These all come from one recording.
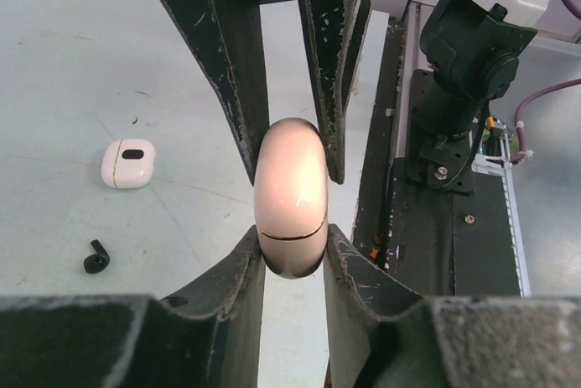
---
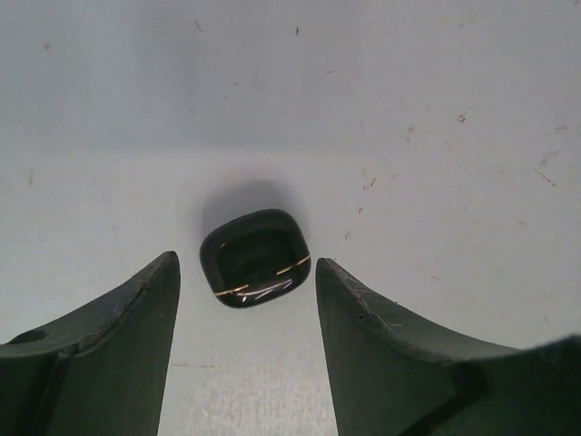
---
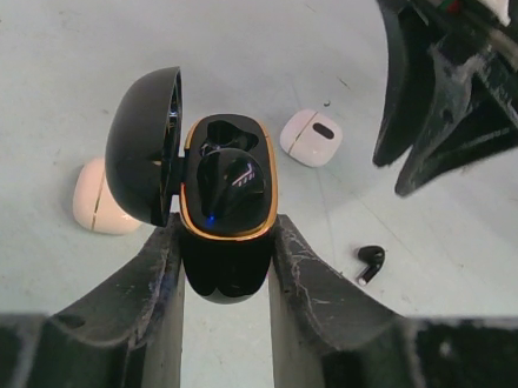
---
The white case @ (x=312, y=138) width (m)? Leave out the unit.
0.044
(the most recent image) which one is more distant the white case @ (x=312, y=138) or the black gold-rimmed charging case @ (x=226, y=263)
white case
